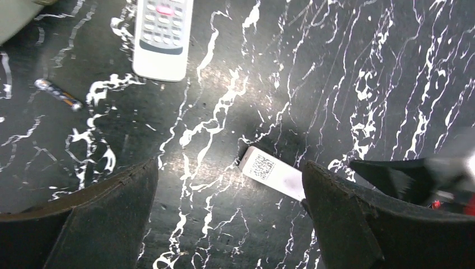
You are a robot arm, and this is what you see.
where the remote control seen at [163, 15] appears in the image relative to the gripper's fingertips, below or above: above
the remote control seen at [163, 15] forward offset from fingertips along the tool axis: 17 centimetres
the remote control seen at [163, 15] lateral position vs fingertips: left: 7 centimetres
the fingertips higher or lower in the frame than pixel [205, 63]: lower
